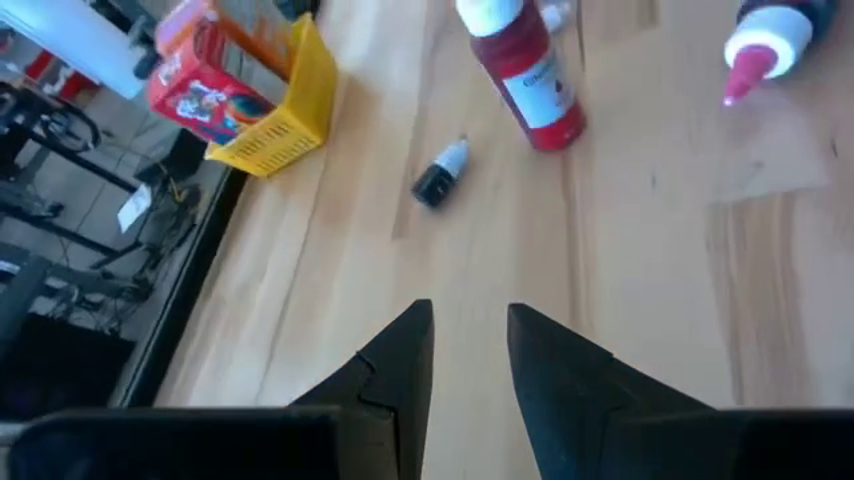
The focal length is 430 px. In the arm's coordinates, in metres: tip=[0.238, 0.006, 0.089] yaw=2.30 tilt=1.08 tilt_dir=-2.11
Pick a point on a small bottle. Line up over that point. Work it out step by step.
Small bottle: at (511, 40)
Where the gripper would land: (572, 413)
Error right in the picture ≈ 0.023 m (as if seen from straight overhead; perspective puts the point's pixel left of the landing spot)
Error up in the picture ≈ 0.139 m
Picture right, in the arm's axes = (cos(yaw), sin(yaw)) = (cos(2.30), sin(2.30)) = (-0.666, 0.746)
Picture up, in the arm's axes = (-sin(yaw), cos(yaw)) = (-0.746, -0.666)
Move = error right · picture right + error up · picture up = 0.023 · (-0.666, 0.746) + 0.139 · (-0.746, -0.666) = (-0.119, -0.075) m
Goal = tip + move = (0.238, 0.006) + (-0.119, -0.075) = (0.119, -0.069) m
Distance to move = √((-0.119)² + (-0.075)²) = 0.141 m
Lined up before the move (within 0.02 m)? 0.141 ≥ 0.02, so no
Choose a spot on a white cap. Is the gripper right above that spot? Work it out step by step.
White cap: at (775, 27)
Where the gripper would land: (572, 413)
Error right in the picture ≈ 0.120 m
Error up in the picture ≈ 0.125 m
Picture right, in the arm's axes = (cos(yaw), sin(yaw)) = (cos(2.30), sin(2.30)) = (-0.666, 0.746)
Picture up, in the arm's axes = (-sin(yaw), cos(yaw)) = (-0.746, -0.666)
Move = error right · picture right + error up · picture up = 0.120 · (-0.666, 0.746) + 0.125 · (-0.746, -0.666) = (-0.173, 0.006) m
Goal = tip + move = (0.238, 0.006) + (-0.173, 0.006) = (0.065, 0.012) m
Distance to move = √((-0.173)² + 0.006²) = 0.173 m
Lined up (within 0.02 m)? 0.173 ≥ 0.02, so no
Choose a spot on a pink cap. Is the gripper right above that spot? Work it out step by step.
Pink cap: at (754, 64)
Where the gripper would land: (572, 413)
Error right in the picture ≈ 0.110 m
Error up in the picture ≈ 0.117 m
Picture right, in the arm's axes = (cos(yaw), sin(yaw)) = (cos(2.30), sin(2.30)) = (-0.666, 0.746)
Picture up, in the arm's axes = (-sin(yaw), cos(yaw)) = (-0.746, -0.666)
Move = error right · picture right + error up · picture up = 0.110 · (-0.666, 0.746) + 0.117 · (-0.746, -0.666) = (-0.161, 0.004) m
Goal = tip + move = (0.238, 0.006) + (-0.161, 0.004) = (0.077, 0.010) m
Distance to move = √((-0.161)² + 0.004²) = 0.161 m
Lined up (within 0.02 m)? 0.161 ≥ 0.02, so no
